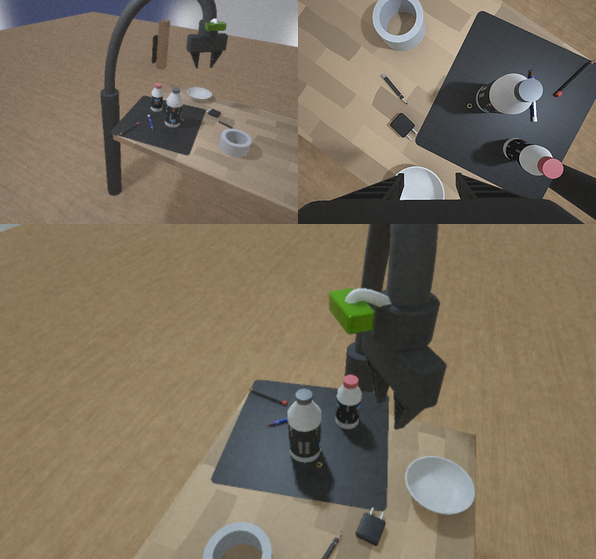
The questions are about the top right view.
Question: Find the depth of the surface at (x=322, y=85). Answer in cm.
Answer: 35.2 cm

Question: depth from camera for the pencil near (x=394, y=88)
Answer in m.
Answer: 0.355 m

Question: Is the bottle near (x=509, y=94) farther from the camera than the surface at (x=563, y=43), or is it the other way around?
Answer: the surface at (x=563, y=43)

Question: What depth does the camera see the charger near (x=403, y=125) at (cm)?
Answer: 35.2 cm

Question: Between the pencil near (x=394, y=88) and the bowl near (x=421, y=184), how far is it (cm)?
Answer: 23.2 cm

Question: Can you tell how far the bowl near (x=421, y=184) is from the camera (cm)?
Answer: 36.6 cm

